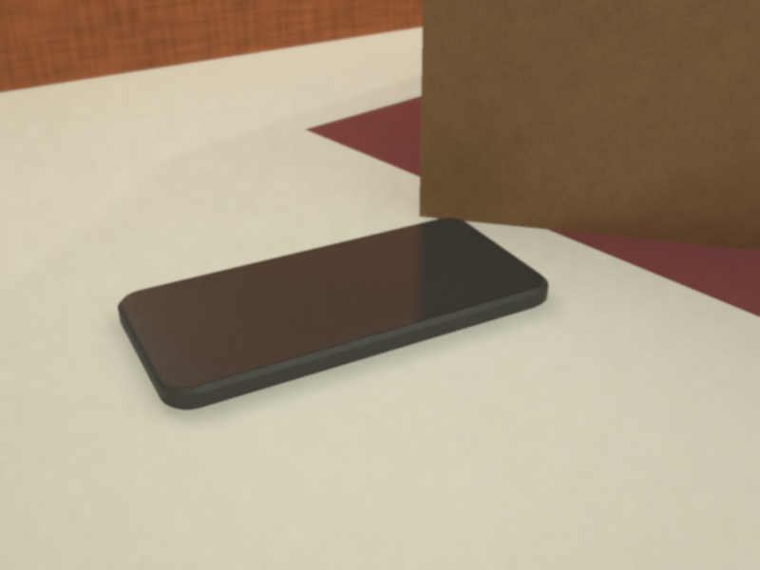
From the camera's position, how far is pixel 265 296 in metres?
0.318

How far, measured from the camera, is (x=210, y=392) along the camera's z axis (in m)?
0.273

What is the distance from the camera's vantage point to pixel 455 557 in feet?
0.729

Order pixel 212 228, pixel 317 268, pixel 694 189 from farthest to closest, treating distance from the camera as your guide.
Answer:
pixel 212 228, pixel 694 189, pixel 317 268

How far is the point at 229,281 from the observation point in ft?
1.076

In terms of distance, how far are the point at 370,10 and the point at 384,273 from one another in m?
0.646

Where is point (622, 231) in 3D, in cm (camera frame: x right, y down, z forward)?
(10.2, -2.2, 37.5)

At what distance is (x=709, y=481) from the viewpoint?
24.6 cm

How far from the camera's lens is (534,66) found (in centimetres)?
35.2

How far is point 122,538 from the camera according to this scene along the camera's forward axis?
0.228m

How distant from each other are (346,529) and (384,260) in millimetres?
133

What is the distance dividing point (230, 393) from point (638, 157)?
19.0 centimetres

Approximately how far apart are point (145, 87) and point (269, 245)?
24.3 cm

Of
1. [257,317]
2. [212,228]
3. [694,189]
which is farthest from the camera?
[212,228]

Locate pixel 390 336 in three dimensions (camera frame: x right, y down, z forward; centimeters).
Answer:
(0.4, 1.7, 29.8)

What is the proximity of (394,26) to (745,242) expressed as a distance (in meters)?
0.643

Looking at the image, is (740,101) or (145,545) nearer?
(145,545)

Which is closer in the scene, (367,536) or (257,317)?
(367,536)

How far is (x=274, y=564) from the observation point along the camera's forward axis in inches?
8.67

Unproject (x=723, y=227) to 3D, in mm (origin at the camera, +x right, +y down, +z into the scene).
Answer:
(139, -23, 364)

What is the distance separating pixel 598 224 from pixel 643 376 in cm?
10.4

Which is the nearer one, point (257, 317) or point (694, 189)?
point (257, 317)

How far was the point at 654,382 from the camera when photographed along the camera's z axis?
28.6cm
